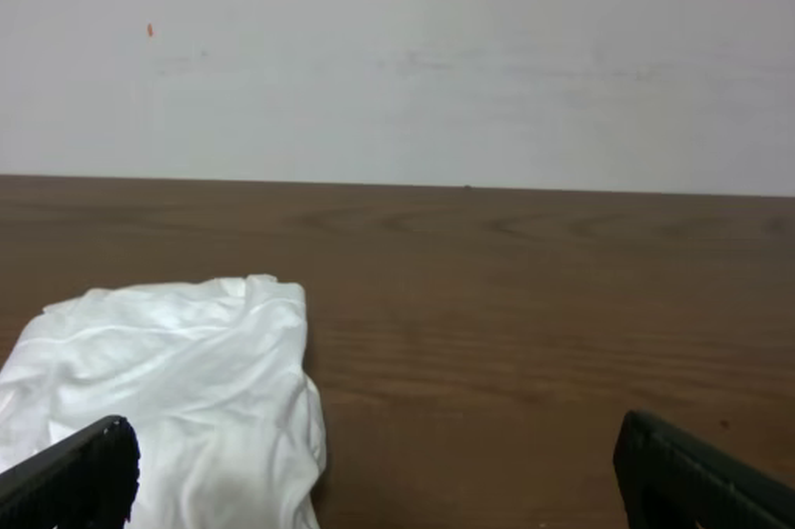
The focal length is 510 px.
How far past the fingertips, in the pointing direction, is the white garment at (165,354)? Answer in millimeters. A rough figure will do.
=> Approximately 158 mm.
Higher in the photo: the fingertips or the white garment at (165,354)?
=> The white garment at (165,354).
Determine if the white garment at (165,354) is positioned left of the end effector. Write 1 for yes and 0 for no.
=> 1
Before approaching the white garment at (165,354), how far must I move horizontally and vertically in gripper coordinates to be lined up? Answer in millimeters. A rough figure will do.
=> 112 mm to the left, 98 mm down.
